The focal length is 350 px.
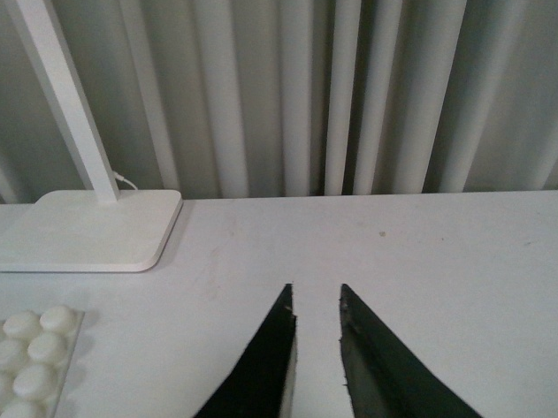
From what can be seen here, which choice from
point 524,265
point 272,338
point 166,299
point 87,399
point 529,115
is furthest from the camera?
point 529,115

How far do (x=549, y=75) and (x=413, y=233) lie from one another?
28.4cm

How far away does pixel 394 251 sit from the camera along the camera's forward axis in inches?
16.68

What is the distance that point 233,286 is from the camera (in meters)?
0.381

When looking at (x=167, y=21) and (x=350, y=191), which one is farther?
(x=350, y=191)

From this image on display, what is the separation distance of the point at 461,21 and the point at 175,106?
14.70 inches

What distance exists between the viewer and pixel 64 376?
29.5 centimetres

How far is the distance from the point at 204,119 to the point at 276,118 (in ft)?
0.344

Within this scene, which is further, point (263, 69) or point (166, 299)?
point (263, 69)

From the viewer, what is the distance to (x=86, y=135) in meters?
0.424

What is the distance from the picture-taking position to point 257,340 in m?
0.074

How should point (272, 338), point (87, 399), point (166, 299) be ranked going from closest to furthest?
1. point (272, 338)
2. point (87, 399)
3. point (166, 299)

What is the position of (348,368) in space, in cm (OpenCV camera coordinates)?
(1.7, 4.0, 8.7)

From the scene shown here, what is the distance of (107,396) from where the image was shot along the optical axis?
0.924 ft

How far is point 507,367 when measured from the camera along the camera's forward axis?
292mm

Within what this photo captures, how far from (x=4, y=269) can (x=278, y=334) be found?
1.497 feet

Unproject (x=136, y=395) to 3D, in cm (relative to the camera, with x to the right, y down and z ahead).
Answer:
(-11.6, 15.2, 28.2)

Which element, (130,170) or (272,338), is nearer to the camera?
(272,338)

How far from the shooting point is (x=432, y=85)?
1.433 ft

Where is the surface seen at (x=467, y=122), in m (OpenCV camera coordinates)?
(0.253, -0.116, 0.470)

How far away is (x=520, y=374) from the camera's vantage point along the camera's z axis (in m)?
0.287

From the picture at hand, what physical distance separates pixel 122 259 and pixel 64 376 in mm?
133

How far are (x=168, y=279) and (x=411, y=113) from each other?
37.5cm
